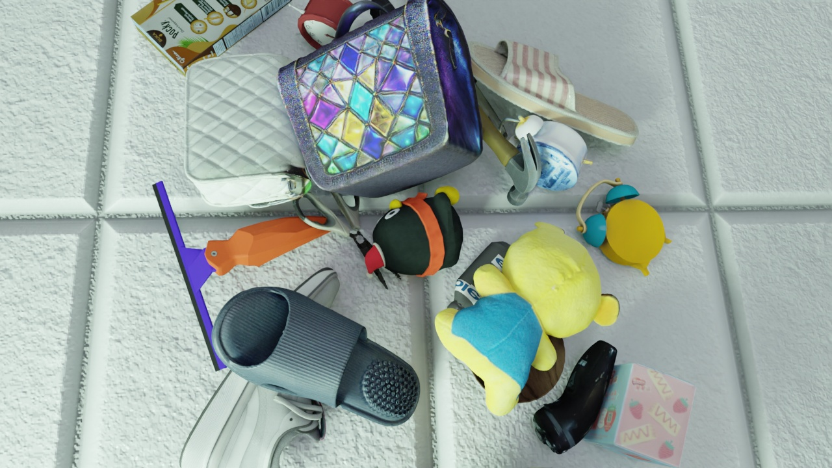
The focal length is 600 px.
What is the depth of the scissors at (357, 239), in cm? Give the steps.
Opposite edges: (293, 206), (385, 282)
Real size across the view ≈ 14.7 cm
Apparent size = √((385 − 293)² + (282 − 206)²) = 119 px
Distance = focal length × real size ÷ apparent size = 600 × 14.7 ÷ 119 = 74.1 cm
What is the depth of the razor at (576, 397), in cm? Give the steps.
Opposite edges: (617, 349), (542, 442)
Real size across the view ≈ 13.9 cm
Apparent size = √((617 − 542)² + (442 − 349)²) = 119 px
Distance = focal length × real size ÷ apparent size = 600 × 13.9 ÷ 119 = 70.1 cm
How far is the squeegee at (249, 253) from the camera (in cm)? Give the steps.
Opposite edges: (319, 229), (214, 369)
Real size across the view ≈ 20.9 cm
Apparent size = √((319 − 214)² + (369 − 229)²) = 175 px
Distance = focal length × real size ÷ apparent size = 600 × 20.9 ÷ 175 = 71.7 cm
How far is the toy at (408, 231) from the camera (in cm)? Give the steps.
Opposite edges: (372, 232), (463, 232)
Real size across the view ≈ 10.8 cm
Apparent size = 463 − 372 = 91 px
Distance = focal length × real size ÷ apparent size = 600 × 10.8 ÷ 91 = 71.2 cm
